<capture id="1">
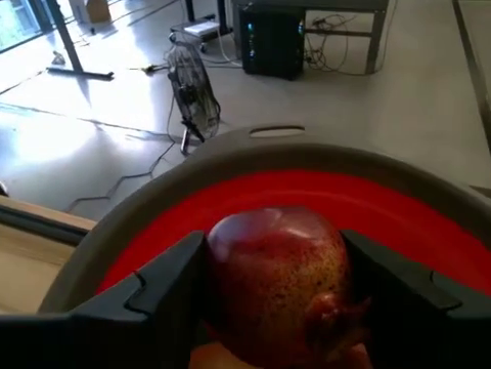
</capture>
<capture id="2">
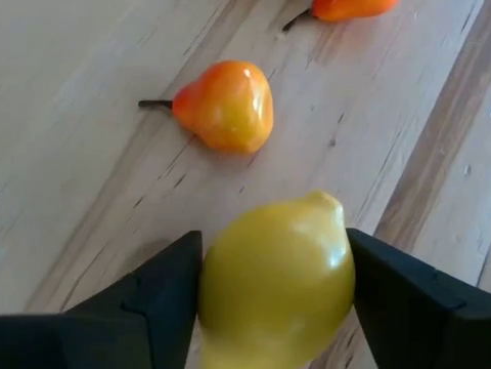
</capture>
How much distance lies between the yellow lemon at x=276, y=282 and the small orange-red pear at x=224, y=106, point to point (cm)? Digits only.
5.5

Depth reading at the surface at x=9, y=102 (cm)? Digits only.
12.3

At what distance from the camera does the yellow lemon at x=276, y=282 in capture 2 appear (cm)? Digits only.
7.9

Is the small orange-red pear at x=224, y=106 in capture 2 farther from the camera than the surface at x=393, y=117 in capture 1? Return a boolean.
False

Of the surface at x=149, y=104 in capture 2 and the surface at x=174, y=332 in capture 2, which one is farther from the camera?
surface at x=149, y=104 in capture 2

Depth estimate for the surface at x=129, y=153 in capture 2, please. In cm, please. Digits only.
12.3

